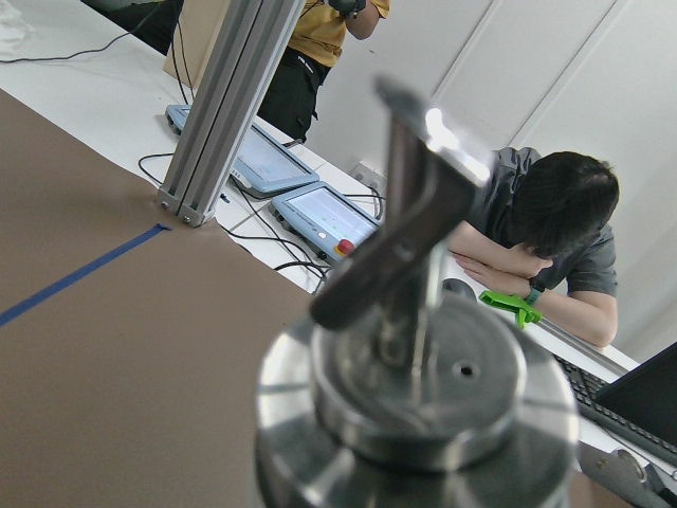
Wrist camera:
Question: Is the surface at (94, 393) in front of the surface at (495, 178), as seen from the camera? Reply YES or NO.
Answer: YES.

Question: Say the depth of the surface at (613, 121).
Answer: 210.9 centimetres.

Question: What's the camera's distance to the surface at (89, 221)?
Answer: 53.0 centimetres.

